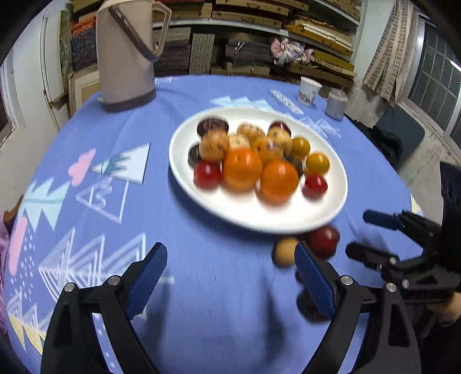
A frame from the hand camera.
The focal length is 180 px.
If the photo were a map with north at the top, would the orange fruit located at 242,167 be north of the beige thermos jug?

no

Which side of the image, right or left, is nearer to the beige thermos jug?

left

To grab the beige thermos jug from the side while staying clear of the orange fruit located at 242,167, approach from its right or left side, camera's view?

left

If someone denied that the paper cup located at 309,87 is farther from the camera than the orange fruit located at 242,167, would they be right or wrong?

wrong

